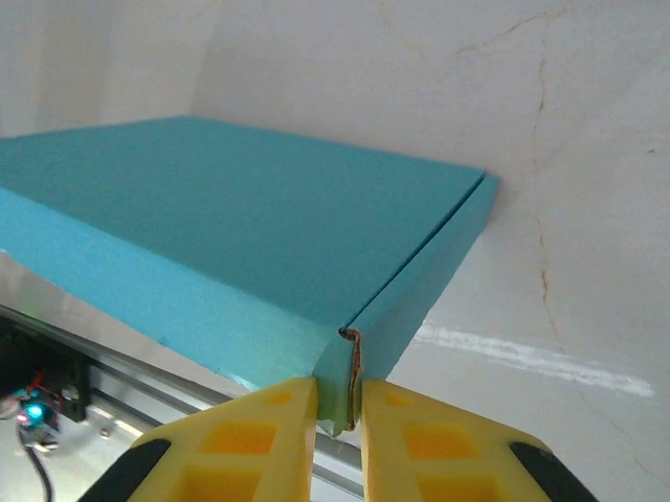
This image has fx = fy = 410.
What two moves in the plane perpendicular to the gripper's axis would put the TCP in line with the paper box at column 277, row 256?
left 0.6 in, up 0.9 in
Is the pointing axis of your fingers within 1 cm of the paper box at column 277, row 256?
no
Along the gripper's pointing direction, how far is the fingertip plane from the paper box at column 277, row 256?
1.1 in
